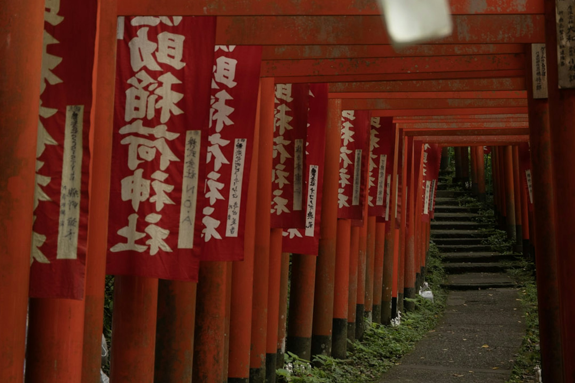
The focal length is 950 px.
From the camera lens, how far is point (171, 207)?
21.5ft

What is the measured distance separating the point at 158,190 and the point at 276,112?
564 cm

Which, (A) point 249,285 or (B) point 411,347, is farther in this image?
(B) point 411,347

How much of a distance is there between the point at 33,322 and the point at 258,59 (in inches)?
141

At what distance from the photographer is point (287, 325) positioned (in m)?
15.4

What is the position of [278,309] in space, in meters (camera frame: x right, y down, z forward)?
(-0.12, 1.58, 12.70)

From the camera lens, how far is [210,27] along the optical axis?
6.87 metres

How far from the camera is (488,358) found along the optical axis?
16173 mm

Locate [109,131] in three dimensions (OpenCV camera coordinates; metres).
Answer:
(-1.19, -0.40, 6.39)

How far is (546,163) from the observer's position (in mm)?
9004

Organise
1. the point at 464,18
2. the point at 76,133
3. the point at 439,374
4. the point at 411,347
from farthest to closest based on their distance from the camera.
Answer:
the point at 411,347 > the point at 439,374 > the point at 464,18 > the point at 76,133

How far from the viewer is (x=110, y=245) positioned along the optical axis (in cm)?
649

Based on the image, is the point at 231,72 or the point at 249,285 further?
the point at 249,285

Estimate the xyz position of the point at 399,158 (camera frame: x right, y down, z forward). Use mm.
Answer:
(2382, -692, 20303)

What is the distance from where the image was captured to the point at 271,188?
440 inches

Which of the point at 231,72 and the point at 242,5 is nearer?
the point at 242,5

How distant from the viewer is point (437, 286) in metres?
25.6

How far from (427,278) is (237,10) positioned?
2058cm

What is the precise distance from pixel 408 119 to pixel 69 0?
13.5 metres

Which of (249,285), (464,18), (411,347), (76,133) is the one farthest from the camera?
(411,347)

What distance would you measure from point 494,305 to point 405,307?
210 centimetres

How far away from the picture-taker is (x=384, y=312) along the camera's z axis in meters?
20.0

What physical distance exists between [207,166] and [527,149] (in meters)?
17.5
